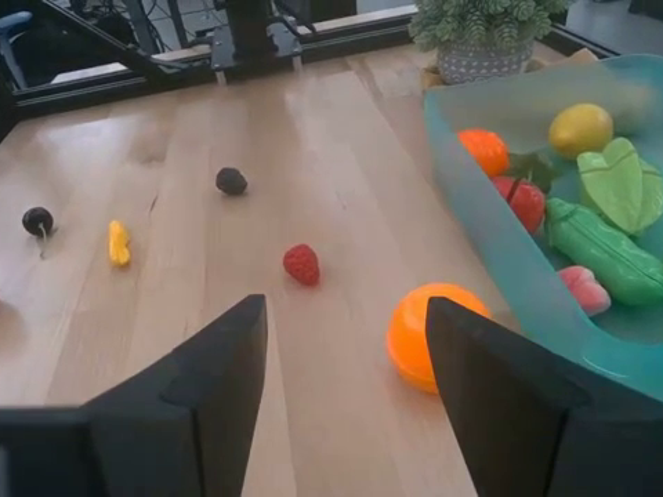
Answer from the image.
* **camera proximity the dark berry at pixel 229,178 vs the raspberry at pixel 300,257:** the raspberry
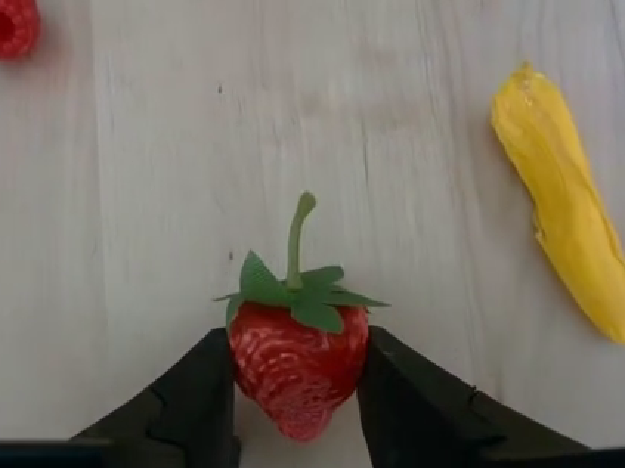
* **camera proximity the yellow pepper vs the red toy strawberry at pixel 297,318:** the red toy strawberry
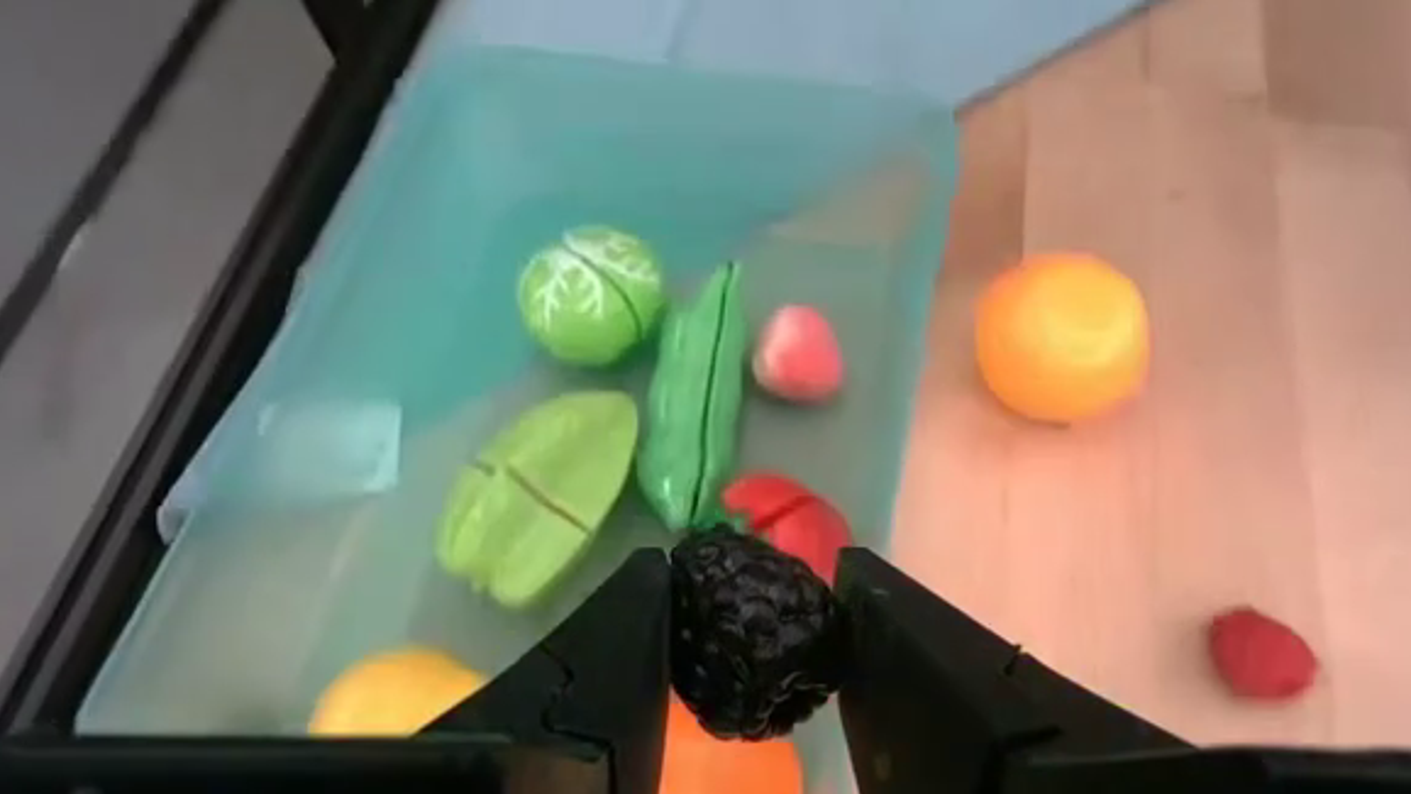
* **camera proximity the green pod at pixel 694,387 vs the small dark bumpy berry:** the small dark bumpy berry
